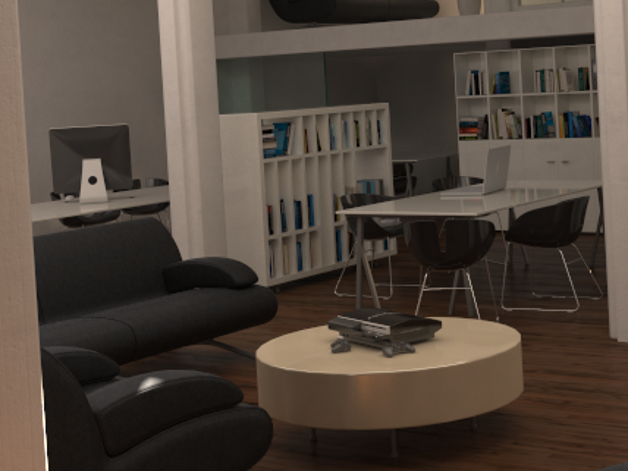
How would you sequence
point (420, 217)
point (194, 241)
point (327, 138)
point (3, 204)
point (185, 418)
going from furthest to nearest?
point (327, 138), point (194, 241), point (420, 217), point (185, 418), point (3, 204)

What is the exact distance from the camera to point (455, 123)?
908 inches

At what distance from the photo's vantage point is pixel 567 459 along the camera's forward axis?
7302 millimetres

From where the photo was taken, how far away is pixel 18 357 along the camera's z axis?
527cm

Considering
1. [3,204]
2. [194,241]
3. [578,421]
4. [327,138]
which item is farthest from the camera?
[327,138]

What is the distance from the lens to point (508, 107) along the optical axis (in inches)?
699

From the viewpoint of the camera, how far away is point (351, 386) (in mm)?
7313

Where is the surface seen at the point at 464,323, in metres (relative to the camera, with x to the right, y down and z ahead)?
(0.98, 0.57, 8.47)

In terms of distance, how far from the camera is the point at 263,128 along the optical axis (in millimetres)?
13686

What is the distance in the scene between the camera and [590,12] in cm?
1594

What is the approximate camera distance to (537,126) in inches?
676

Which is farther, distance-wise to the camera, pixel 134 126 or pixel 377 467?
pixel 134 126

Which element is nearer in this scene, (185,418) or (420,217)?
(185,418)

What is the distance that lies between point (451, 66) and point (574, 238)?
455 inches

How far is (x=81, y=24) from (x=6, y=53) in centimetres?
1362

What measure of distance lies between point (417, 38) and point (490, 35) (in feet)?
3.83

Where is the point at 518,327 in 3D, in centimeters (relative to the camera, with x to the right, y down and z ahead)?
(175, 79, 1111)

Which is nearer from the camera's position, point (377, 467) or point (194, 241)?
point (377, 467)

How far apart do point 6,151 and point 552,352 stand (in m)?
5.85

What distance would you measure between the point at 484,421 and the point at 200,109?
18.8 ft

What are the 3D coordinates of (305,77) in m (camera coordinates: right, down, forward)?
(-0.12, -2.36, 19.39)

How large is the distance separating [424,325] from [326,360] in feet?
2.19

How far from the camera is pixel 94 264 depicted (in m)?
10.4
